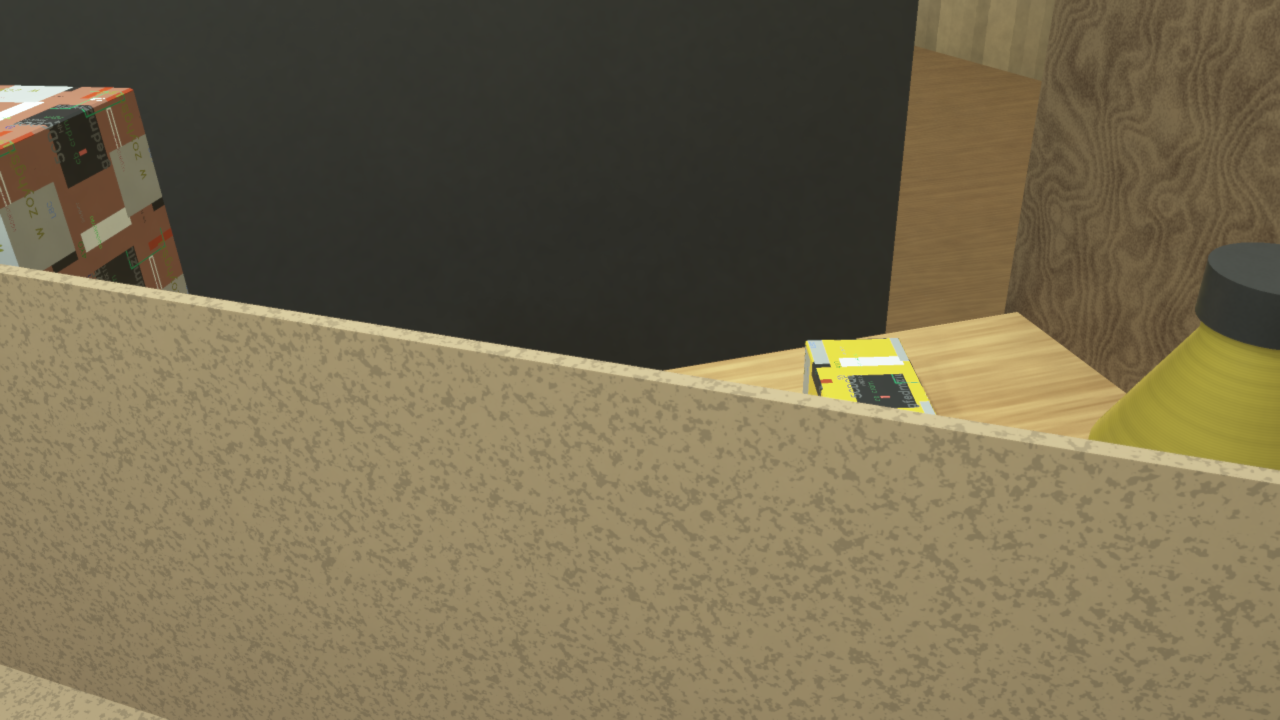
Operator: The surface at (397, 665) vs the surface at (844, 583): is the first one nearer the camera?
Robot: Nope.
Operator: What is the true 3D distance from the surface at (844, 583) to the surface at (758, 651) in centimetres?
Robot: 3 centimetres.
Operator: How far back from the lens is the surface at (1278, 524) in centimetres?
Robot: 18 centimetres.
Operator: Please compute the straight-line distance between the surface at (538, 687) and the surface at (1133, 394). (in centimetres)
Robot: 17 centimetres.
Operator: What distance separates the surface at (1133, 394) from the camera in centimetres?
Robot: 26 centimetres.
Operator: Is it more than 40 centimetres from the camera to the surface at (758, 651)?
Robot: Nope.
